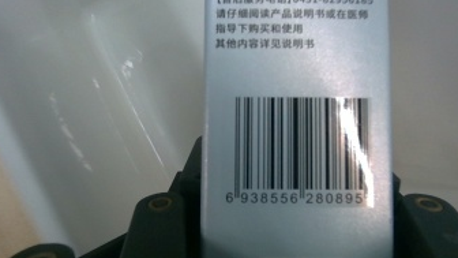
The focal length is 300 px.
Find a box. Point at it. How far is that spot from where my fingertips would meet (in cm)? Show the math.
Where the fingertips would meet: at (272, 159), depth: about 11.2 cm
Box: at (296, 189), depth: about 6.9 cm
Ahead = object depth - fingertip depth = 6.9 - 11.2 = -4.3 cm
Right of the fingertips: about 0.2 cm
Down from the fingertips: about 0.4 cm
Total distance = sqrt(ahead^2 + right^2 + down^2) = sqrt((-4.3)^2 + 0.2^2 + 0.4^2) = 4.3 cm
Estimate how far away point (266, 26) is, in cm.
7.1
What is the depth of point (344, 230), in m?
0.068
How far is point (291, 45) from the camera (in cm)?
7.1
